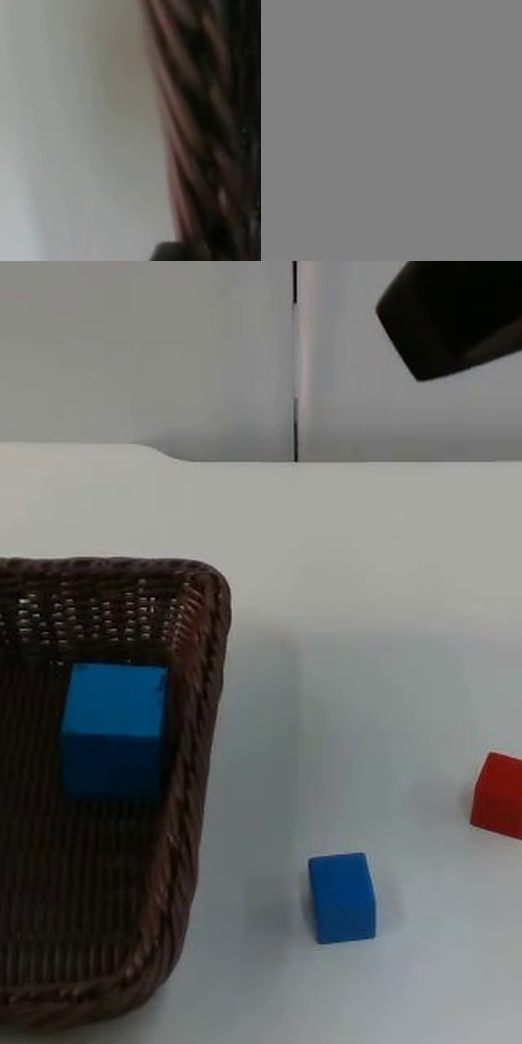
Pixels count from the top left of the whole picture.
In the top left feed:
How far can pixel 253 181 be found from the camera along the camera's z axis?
0.185m

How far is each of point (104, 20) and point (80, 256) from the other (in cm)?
7.2

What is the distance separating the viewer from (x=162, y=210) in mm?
190

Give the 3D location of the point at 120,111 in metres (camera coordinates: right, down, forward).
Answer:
(-0.003, -0.006, 0.181)

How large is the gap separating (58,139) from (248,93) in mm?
58

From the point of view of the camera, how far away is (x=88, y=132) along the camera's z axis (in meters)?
0.180

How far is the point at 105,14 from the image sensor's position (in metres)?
0.174

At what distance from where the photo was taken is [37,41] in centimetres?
17.0

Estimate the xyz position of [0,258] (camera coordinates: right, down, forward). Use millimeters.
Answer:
(-37, 37, 181)

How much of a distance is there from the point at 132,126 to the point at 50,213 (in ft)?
0.116

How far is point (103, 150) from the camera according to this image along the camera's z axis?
182mm

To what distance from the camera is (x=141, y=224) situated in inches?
7.46

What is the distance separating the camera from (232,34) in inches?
6.87

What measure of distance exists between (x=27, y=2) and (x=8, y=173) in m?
0.048

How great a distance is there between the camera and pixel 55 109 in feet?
0.577

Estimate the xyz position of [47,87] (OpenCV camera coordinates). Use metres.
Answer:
(-0.023, -0.012, 0.174)

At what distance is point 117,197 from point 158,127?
25 mm

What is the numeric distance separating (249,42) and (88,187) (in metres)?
0.065
